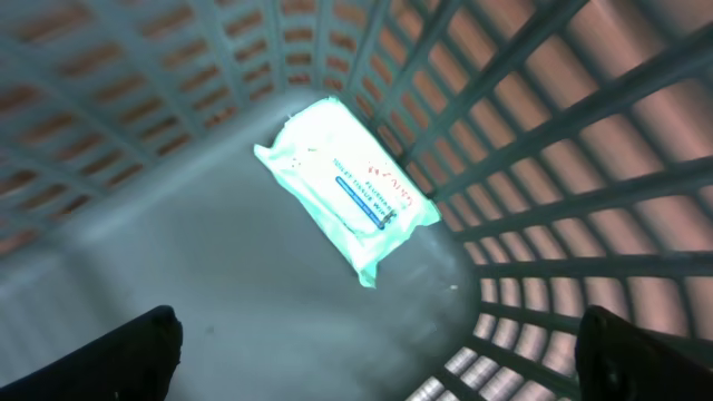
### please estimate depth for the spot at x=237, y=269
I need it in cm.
25.5 centimetres.

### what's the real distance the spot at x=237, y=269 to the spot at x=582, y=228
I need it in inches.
8.3 inches.

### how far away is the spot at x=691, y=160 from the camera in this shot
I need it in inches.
4.3 inches.

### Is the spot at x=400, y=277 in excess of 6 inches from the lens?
Yes.

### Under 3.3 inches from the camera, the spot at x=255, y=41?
No.

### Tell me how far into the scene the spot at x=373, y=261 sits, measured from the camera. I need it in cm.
25.1 centimetres.

